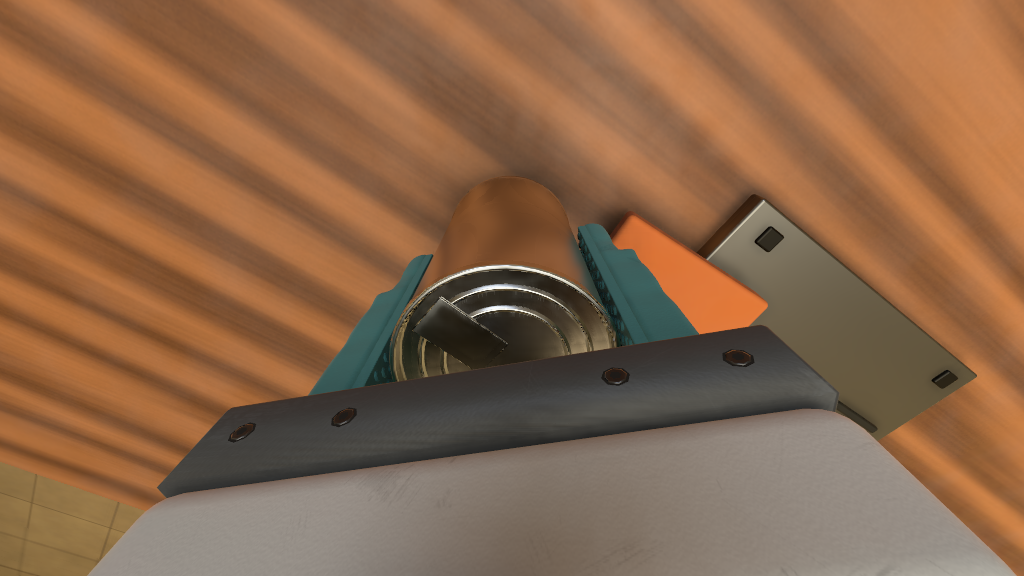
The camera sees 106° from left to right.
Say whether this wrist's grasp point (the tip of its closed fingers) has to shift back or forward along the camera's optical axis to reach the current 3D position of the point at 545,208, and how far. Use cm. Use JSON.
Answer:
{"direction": "back", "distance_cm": 2.2}

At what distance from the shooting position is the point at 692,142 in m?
0.21

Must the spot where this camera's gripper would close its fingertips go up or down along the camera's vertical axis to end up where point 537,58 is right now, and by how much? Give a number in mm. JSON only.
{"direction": "up", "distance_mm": 103}

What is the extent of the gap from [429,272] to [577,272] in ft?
0.15

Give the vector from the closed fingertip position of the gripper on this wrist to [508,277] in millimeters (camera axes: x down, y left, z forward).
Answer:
(9, 0, -82)

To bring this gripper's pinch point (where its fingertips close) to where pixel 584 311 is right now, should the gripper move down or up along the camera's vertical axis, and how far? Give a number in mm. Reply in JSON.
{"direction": "down", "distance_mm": 18}

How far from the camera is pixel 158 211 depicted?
0.23 meters

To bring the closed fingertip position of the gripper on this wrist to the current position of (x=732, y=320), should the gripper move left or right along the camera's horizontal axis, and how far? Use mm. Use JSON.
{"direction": "right", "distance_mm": 123}

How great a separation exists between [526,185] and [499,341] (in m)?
0.10

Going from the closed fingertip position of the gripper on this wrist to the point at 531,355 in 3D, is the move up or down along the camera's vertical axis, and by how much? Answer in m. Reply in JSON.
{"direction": "down", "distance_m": 0.032}

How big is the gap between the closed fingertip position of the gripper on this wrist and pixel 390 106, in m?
0.11

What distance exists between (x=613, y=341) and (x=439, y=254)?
0.206ft

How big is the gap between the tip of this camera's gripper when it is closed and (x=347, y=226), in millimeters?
112

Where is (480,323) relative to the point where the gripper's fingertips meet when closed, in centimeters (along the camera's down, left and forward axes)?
(2.2, 0.7, -7.7)

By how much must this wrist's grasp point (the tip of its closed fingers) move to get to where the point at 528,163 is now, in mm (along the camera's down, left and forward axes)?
(-58, -11, 31)

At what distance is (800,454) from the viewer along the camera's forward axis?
1.88 inches

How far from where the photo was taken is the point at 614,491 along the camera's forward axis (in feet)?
0.16

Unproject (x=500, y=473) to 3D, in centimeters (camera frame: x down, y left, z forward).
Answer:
(2.6, 0.2, 5.4)

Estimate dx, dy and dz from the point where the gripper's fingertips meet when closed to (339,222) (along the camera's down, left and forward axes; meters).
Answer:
(-0.028, 0.102, 0.048)

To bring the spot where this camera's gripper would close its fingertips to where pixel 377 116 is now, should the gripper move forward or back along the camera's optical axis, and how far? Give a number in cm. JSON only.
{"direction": "forward", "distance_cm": 2.1}
